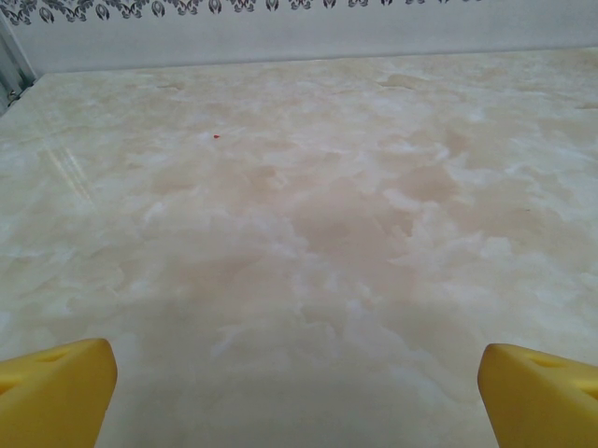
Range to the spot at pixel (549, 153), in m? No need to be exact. 0.26 meters
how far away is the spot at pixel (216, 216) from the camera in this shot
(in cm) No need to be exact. 23 centimeters
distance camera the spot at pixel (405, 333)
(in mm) 171 millimeters
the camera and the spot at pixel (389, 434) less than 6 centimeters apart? Nope
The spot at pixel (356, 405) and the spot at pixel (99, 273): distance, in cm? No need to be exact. 15 centimeters
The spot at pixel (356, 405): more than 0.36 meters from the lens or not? Nope
